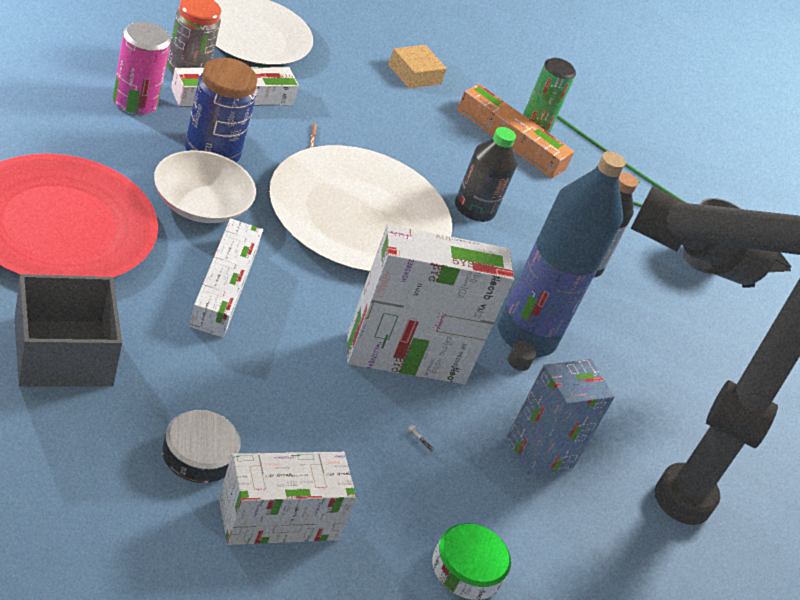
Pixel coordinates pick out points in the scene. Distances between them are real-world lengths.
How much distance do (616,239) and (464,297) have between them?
1.263ft

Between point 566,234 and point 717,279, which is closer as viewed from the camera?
point 566,234

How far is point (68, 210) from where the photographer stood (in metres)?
1.766

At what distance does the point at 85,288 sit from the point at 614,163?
2.142 feet

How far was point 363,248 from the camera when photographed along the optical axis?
187.7cm

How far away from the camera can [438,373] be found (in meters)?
1.730

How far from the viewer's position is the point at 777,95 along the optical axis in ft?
8.288

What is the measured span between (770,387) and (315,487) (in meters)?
0.535

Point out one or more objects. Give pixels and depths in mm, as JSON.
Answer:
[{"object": "jar", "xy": [222, 108], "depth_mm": 1841}, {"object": "bowl", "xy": [204, 186], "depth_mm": 1876}]

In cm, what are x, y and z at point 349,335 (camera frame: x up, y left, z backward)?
(-4.6, 6.5, -173.7)

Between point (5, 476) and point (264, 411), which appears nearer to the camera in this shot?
point (5, 476)

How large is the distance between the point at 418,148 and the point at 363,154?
11.7 centimetres

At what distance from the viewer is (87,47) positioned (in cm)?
203.6

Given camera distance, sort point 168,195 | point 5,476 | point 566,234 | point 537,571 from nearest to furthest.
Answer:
point 5,476 → point 537,571 → point 566,234 → point 168,195

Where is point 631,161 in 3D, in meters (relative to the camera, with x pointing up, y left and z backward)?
(0.229, -0.382, -2.229)

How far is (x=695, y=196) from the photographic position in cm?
220.8

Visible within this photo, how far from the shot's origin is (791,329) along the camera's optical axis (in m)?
1.519

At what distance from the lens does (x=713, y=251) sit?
168.2 centimetres
